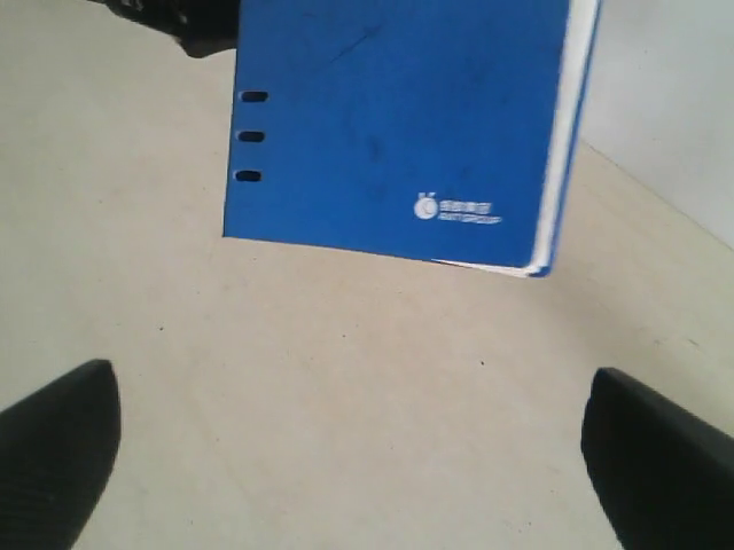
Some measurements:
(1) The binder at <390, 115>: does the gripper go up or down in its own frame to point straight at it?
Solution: Up.
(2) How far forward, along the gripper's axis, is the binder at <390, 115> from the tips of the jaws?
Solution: 42 mm.
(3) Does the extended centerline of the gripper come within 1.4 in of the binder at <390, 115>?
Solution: No.
